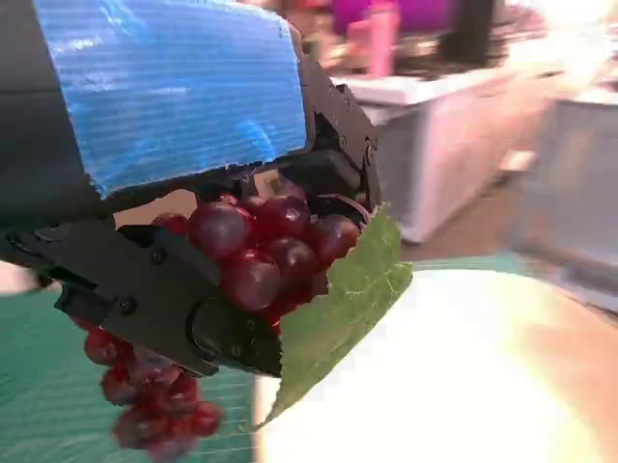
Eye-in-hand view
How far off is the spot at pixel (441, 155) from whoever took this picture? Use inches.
Approx. 79.2 inches

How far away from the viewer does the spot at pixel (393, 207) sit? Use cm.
Approx. 225.3 centimeters

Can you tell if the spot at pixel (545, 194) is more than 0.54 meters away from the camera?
Yes

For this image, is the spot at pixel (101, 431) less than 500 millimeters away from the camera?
Yes

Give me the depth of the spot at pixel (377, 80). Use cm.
Approx. 162.2 centimeters

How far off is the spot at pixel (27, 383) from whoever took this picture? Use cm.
Approx. 29.0 centimeters

